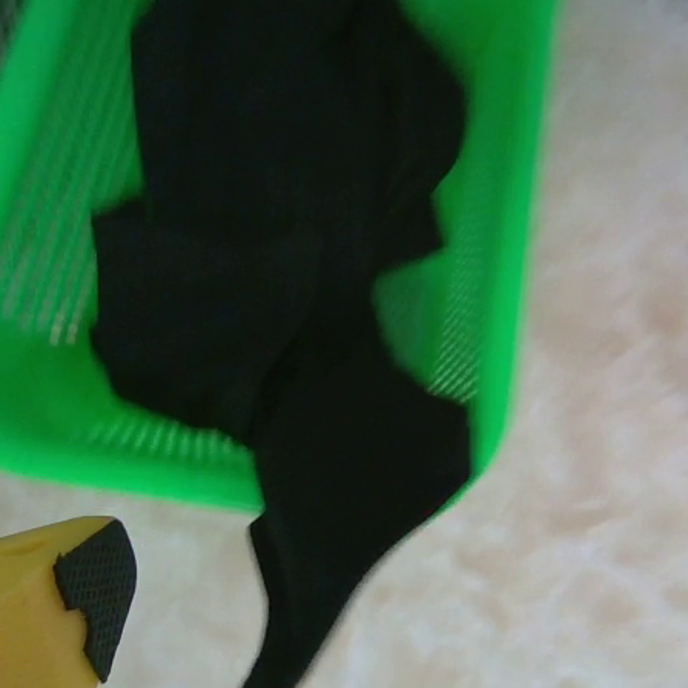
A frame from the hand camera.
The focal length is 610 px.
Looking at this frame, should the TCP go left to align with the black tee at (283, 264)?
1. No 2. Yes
2. Yes
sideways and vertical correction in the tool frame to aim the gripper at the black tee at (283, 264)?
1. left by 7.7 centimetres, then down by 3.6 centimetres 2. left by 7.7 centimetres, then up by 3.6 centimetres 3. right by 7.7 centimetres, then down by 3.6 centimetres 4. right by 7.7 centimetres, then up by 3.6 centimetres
1. left by 7.7 centimetres, then down by 3.6 centimetres
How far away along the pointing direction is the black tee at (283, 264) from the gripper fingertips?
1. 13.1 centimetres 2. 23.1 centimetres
2. 23.1 centimetres
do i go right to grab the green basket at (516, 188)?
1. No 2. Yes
2. Yes
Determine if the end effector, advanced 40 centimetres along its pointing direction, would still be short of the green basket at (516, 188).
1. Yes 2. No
2. No
